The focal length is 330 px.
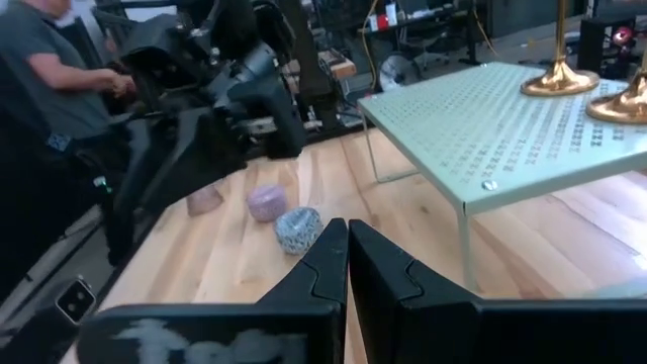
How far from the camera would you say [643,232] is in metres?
0.313

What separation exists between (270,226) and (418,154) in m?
0.279

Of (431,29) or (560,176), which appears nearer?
(560,176)

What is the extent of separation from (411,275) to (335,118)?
0.711 m

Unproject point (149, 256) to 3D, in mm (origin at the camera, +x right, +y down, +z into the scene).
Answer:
(-264, 117, 501)

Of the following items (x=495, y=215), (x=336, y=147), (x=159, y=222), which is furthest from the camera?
(x=336, y=147)

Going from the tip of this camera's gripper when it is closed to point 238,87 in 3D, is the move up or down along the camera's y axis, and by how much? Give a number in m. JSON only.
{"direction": "up", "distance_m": 0.087}

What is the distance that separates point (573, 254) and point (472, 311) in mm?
356

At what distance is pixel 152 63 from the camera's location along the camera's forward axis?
0.248 meters

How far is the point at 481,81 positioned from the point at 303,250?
1.017 ft

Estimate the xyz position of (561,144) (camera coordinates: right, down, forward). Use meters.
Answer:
(0.171, -0.025, 0.233)

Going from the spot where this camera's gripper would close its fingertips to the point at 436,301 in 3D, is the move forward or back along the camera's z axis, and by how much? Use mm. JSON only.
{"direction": "back", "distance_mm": 51}

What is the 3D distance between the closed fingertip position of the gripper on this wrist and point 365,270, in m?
0.028

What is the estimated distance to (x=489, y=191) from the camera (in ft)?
0.671

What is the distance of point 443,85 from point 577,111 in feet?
0.623

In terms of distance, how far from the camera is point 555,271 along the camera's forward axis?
0.982 ft

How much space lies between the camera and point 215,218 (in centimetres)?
55.5

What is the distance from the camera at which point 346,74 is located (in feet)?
5.492

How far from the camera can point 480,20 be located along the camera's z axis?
4408 mm

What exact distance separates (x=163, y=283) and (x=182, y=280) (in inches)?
1.08

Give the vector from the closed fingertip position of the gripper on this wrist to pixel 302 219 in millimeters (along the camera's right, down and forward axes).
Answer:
(-34, 31, 300)

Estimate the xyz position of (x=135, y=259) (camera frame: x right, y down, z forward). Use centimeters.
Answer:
(-28.5, 12.2, 50.2)

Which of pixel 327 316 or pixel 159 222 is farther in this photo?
pixel 159 222

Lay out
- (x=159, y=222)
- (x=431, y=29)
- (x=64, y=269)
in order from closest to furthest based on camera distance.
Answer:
(x=159, y=222) < (x=64, y=269) < (x=431, y=29)

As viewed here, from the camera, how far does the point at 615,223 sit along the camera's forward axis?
1.083ft

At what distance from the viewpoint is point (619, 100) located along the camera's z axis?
0.240 m
